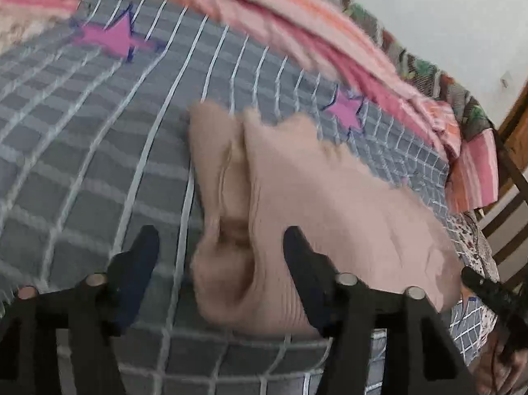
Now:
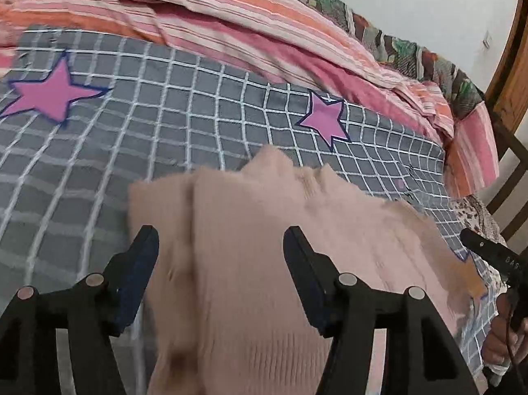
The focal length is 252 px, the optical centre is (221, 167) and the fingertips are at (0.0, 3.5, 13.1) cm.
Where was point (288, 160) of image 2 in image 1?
[314, 129]
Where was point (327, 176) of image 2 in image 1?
[344, 152]
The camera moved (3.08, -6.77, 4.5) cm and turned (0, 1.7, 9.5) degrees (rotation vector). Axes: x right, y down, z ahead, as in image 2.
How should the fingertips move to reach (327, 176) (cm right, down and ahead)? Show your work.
In image 1: (344, 152)
Lens distortion: too large to triangulate
Depth by eye ≈ 33.0 cm
Right of the camera ≈ 14.7 cm
Down from the camera ≈ 1.3 cm
Offset = (right, down, depth) - fingertips = (14.7, 1.3, 33.0) - (0.0, 3.5, 13.1) = (14.7, -2.2, 19.9) cm
Would the fingertips close on that exact spot? no
